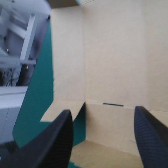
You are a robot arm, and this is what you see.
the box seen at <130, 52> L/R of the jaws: Right.
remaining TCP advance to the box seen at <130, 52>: 0.276 meters.
